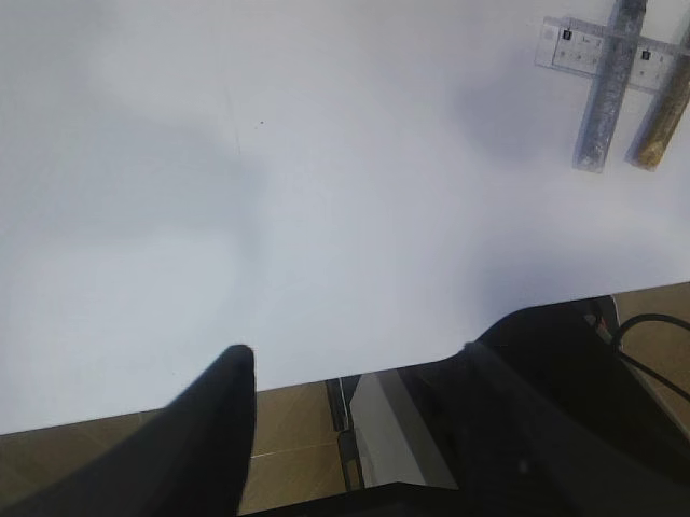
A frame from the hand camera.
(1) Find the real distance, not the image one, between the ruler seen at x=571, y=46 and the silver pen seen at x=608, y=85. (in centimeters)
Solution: ~3.2 centimeters
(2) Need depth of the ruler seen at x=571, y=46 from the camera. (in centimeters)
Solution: ~32.5 centimeters
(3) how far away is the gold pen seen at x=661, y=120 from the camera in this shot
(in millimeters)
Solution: ~326 millimeters
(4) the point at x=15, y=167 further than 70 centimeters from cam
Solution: No
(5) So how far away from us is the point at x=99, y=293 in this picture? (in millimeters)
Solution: ~317 millimeters
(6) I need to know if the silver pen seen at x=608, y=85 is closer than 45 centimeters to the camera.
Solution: Yes
